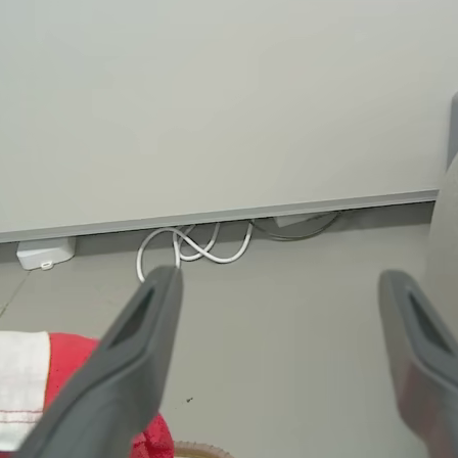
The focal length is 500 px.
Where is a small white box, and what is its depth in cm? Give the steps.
Location: (40, 254)
Edge pixels: (18, 257), (74, 251)
Span in pixels = √((74 - 18)² + (257 - 251)²) = 56 px
Actual span ≈ 9.7 cm
Depth = focal length · actual span / span in pixels = 500 · 9.7 / 56 = 86.6 cm
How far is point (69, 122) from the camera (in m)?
0.710
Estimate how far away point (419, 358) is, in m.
0.081
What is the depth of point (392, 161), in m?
0.743
